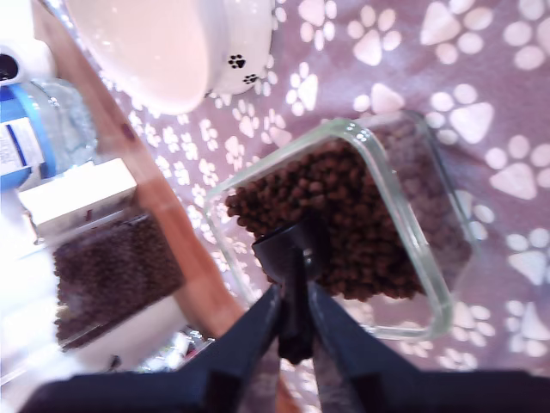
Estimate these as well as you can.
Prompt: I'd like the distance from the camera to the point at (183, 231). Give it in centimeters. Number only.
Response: 54.4

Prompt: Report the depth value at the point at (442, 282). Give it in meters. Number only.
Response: 0.174

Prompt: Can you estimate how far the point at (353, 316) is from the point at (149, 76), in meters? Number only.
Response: 0.250

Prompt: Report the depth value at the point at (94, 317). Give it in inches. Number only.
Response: 21.3

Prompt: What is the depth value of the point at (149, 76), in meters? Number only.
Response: 0.292

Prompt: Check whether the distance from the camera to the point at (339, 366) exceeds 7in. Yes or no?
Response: no

